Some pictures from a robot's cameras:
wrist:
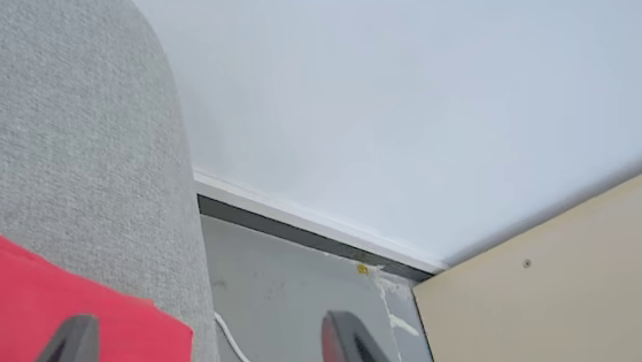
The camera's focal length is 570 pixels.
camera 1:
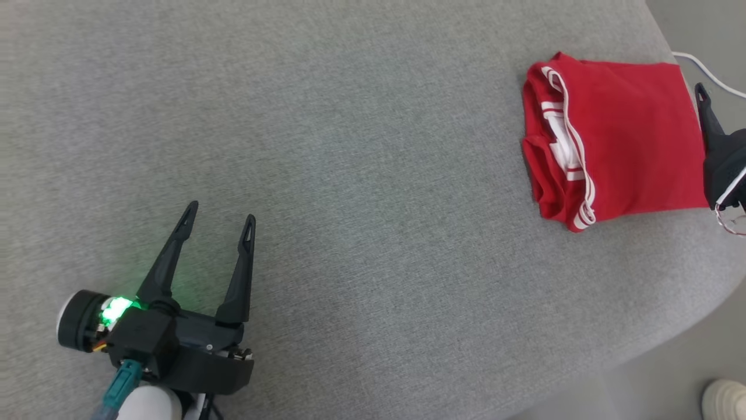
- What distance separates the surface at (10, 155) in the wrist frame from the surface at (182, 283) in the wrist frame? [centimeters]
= 9.0
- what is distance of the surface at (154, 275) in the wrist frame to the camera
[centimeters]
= 24.0
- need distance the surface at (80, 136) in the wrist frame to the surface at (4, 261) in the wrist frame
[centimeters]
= 10.1
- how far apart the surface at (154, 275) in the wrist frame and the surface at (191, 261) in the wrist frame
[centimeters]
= 2.9
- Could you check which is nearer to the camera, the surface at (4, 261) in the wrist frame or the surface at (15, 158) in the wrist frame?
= surface at (4, 261) in the wrist frame
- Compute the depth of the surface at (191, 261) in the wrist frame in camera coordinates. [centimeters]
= 26.8
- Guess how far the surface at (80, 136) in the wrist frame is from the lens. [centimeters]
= 25.6
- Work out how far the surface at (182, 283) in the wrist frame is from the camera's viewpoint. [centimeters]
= 25.0
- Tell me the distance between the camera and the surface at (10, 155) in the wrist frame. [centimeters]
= 21.8
